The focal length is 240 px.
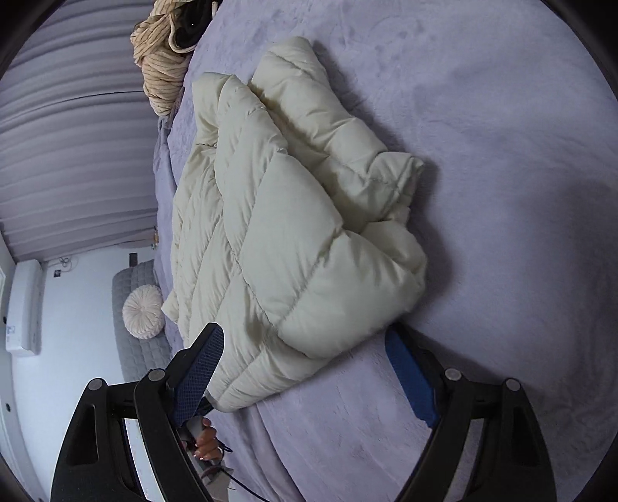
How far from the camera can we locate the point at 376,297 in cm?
7.8

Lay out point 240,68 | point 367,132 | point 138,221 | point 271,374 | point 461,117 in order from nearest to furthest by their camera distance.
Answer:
point 461,117 → point 367,132 → point 271,374 → point 240,68 → point 138,221

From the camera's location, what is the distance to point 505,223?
0.057 metres

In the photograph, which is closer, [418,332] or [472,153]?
[472,153]

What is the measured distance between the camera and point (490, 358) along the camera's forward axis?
62 mm

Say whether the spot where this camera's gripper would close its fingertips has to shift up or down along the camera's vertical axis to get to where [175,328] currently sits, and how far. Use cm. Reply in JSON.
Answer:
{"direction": "down", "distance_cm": 31.2}

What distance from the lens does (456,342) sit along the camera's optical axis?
0.075 meters

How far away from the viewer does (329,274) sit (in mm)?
81

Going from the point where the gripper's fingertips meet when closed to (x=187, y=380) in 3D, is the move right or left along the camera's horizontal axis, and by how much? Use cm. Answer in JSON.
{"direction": "left", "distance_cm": 4.4}

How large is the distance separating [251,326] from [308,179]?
0.271 ft

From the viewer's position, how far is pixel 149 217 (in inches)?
71.95

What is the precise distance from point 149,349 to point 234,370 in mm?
1513

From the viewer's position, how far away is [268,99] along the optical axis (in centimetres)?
11.7

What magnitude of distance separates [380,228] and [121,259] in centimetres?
242.7

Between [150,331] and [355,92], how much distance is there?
1571 mm

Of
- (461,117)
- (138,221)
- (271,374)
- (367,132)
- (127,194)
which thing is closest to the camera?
(461,117)

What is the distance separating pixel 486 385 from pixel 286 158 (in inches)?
4.65

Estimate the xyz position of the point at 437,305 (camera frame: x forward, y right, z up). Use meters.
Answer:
(0.082, 0.053, -0.017)

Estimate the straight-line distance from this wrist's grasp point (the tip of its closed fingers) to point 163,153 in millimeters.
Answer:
947

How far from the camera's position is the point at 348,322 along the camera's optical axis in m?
0.086

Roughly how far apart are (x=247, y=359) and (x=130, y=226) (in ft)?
7.549

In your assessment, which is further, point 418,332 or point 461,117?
point 418,332

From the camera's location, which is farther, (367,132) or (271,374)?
(271,374)

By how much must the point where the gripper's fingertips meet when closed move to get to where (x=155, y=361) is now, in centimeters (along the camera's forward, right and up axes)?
(106.2, -93.3, -58.3)

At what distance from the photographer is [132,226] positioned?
1778mm

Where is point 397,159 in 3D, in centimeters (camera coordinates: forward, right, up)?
(7.7, 3.5, 3.8)

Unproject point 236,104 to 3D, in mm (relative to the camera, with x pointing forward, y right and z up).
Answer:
(123, -43, 102)
